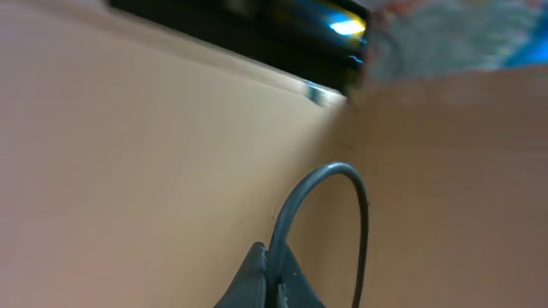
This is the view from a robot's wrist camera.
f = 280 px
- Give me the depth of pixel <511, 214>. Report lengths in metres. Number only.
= 0.470
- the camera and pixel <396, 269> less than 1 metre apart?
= yes
